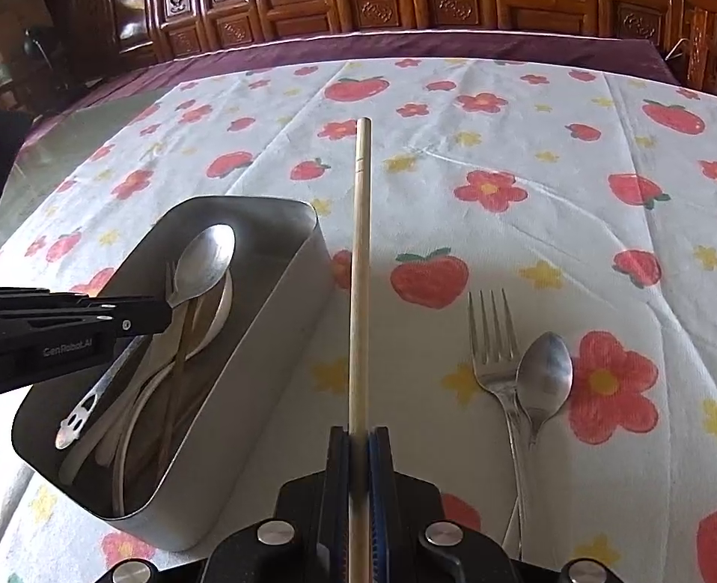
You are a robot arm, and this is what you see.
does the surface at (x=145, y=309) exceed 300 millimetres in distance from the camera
no
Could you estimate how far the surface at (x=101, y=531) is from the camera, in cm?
Roughly 20.2 centimetres.
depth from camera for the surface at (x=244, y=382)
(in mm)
That's 210 millimetres.
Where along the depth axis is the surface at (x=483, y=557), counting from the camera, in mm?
The depth is 68 millimetres.
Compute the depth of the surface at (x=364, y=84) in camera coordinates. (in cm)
Looks like 54.4 centimetres.
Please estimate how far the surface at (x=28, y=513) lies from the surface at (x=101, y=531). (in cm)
roughly 6.8 centimetres
